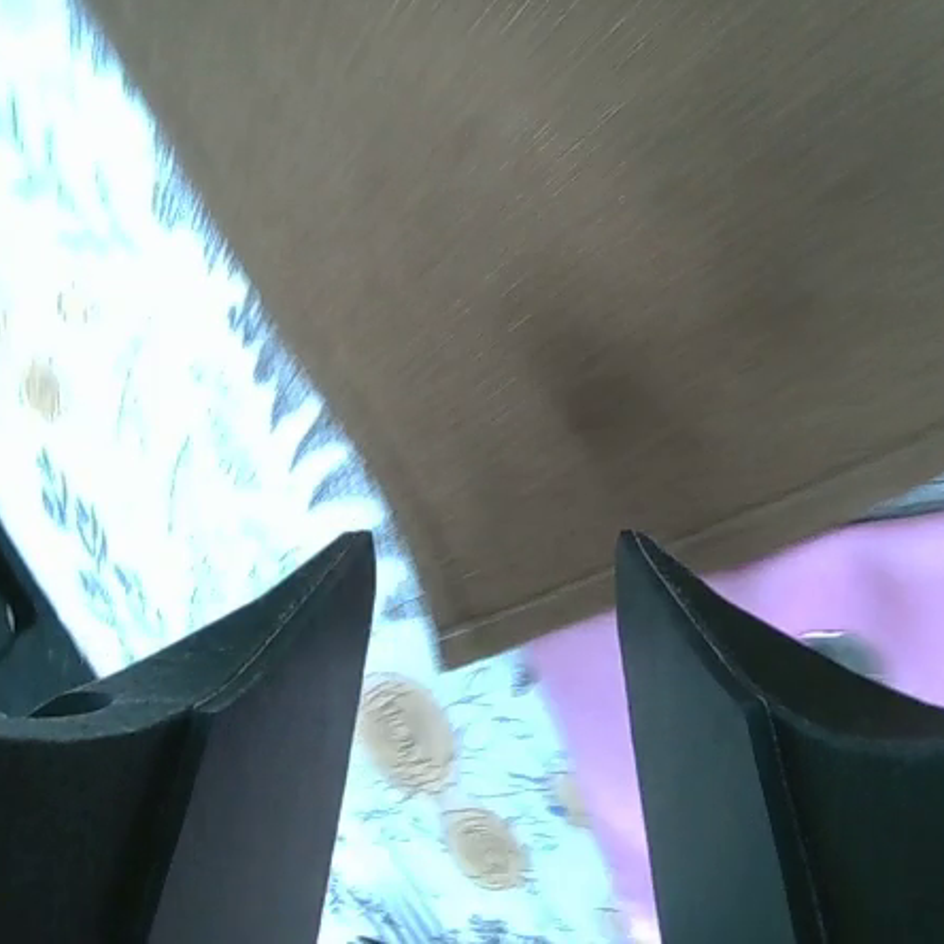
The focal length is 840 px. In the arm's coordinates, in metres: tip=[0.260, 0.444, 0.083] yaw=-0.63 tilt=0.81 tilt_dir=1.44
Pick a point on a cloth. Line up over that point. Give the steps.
Cloth: at (692, 232)
Spot straight below the gripper: (604, 484)
Gap right in the picture ~ 0.020 m
Gap up in the picture ~ 0.058 m
Picture right, in the arm's axes = (cos(yaw), sin(yaw)) = (cos(-0.63), sin(-0.63)) = (0.808, -0.589)
Picture up, in the arm's axes = (-sin(yaw), cos(yaw)) = (0.589, 0.808)
Move = gap right * picture right + gap up * picture up = 0.020 * (0.808, -0.589) + 0.058 * (0.589, 0.808) = (0.050, 0.035) m
Target = tip + move = (0.260, 0.444) + (0.050, 0.035) = (0.310, 0.479) m
Length of the move = sqrt(0.050**2 + 0.035**2) = 0.061 m
Lined up already (within 0.02 m)? 0.061 >= 0.02, so no
